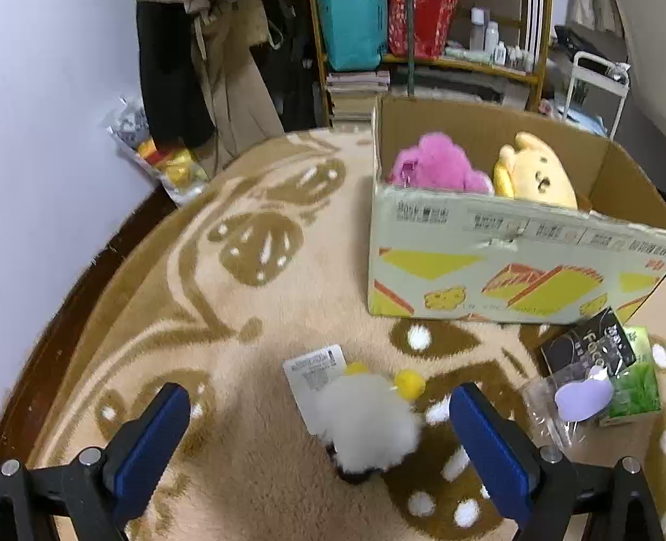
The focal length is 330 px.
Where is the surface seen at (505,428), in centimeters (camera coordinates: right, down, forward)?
(5.0, 4.4, 7.6)

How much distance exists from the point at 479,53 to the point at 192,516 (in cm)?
115.7

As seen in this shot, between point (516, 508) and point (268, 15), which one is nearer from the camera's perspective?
point (516, 508)

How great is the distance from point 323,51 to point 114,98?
0.67 metres

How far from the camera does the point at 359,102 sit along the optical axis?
0.93m

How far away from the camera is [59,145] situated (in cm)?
64.0

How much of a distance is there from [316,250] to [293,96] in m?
0.89

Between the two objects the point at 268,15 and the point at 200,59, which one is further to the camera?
the point at 268,15

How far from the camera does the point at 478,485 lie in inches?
6.12

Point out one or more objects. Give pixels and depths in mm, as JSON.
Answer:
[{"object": "fluffy white plush toy", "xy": [368, 425], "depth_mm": 148}]

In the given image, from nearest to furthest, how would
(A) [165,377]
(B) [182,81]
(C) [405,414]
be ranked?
(C) [405,414] < (A) [165,377] < (B) [182,81]

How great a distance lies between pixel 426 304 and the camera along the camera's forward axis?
0.711 feet

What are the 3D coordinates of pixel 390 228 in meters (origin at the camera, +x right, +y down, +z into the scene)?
(0.030, -0.022, 0.165)

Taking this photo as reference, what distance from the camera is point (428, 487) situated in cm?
15.9

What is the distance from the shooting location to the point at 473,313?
218mm

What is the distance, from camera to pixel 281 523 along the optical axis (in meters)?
0.15

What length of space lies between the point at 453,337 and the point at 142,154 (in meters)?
0.98

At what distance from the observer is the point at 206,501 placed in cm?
15.7
